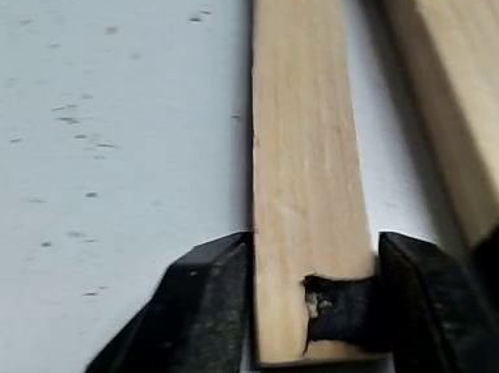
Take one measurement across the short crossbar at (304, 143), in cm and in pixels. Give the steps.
Physical size ≈ 2.6 cm
Endpoints: (253, 146), (355, 142)
Apparent size = √((355 − 253)² + (146 − 142)²) = 102 px
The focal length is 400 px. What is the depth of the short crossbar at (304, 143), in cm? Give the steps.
Distance = focal length × physical size / apparent size = 400 × 2.6 / 102 = 10.2 cm
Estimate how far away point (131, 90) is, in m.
0.118
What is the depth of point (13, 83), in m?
0.118
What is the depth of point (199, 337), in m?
0.064
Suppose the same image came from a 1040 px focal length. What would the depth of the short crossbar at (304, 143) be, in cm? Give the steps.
Distance = focal length × physical size / apparent size = 1040 × 2.6 / 102 = 26.5 cm
